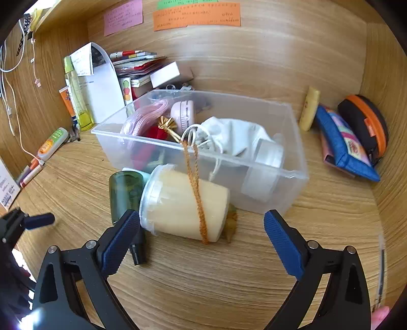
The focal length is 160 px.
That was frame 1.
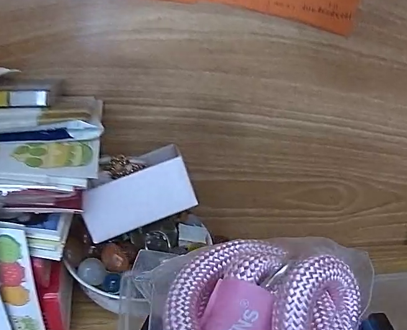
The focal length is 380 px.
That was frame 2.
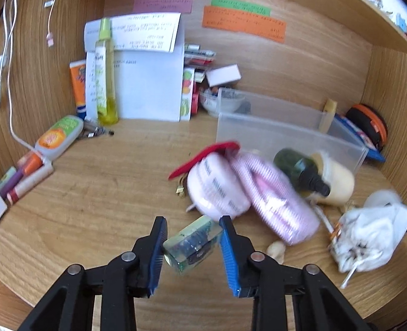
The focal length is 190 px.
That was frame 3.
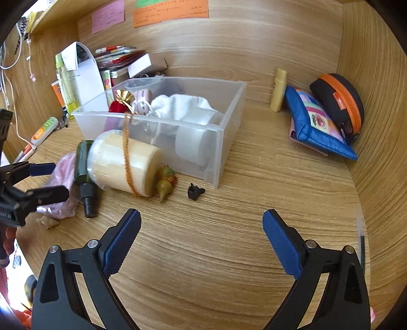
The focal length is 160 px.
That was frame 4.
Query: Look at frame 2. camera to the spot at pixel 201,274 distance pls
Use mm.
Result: ~105 mm
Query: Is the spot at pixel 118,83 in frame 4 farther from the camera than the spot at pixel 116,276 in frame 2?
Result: yes
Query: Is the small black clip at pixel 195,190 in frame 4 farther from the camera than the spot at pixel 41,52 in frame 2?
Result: no
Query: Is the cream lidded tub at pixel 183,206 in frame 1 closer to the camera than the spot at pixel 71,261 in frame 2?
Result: yes
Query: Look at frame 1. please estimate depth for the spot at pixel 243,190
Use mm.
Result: ~142 mm
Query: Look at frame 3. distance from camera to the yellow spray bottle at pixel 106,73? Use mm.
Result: ~275 mm
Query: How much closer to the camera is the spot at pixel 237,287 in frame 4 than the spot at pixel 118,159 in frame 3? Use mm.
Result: 144 mm
